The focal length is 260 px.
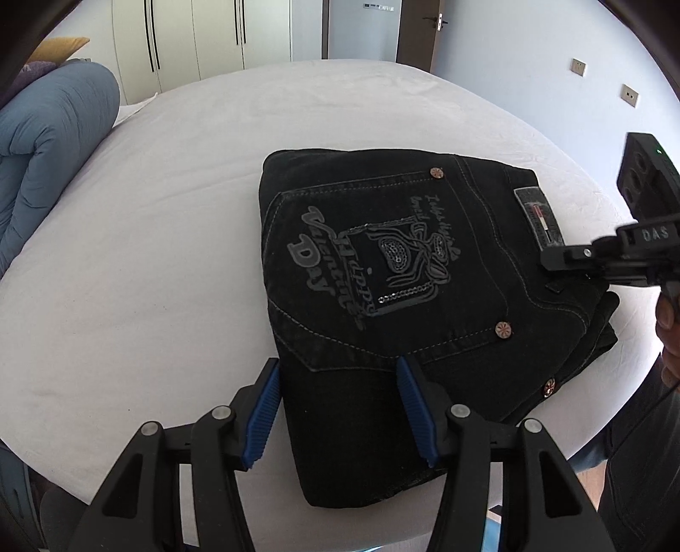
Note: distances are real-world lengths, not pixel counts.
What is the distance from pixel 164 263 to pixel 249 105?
1.456ft

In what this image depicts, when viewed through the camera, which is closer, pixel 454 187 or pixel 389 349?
pixel 389 349

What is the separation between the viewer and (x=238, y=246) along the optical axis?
19.2cm

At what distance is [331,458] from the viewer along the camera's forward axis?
9.2 cm

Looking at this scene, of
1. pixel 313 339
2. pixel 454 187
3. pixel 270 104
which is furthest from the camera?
pixel 270 104

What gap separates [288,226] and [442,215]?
9.8 cm

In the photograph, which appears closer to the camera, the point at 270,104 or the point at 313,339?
the point at 313,339

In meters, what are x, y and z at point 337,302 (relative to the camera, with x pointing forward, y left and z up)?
(0.124, 0.000, -0.006)

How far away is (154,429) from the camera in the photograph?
5.9 cm

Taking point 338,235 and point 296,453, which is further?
point 338,235

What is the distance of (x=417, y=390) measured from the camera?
8.4 centimetres

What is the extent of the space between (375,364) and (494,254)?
10.6cm

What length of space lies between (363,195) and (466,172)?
95 mm

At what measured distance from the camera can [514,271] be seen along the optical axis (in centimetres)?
14.1

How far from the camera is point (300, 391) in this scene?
0.106 meters

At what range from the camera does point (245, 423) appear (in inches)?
2.75

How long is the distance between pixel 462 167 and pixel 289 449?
22.8 cm

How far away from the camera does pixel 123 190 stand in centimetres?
26.3

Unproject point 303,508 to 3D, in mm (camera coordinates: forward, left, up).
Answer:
(93, 17, -105)

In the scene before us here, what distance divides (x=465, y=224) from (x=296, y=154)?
0.454 feet

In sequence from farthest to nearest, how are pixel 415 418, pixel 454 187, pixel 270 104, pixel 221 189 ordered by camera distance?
pixel 270 104, pixel 221 189, pixel 454 187, pixel 415 418

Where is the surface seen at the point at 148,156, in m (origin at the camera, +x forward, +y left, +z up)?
(0.319, 0.323, 0.227)

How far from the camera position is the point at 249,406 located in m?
0.078
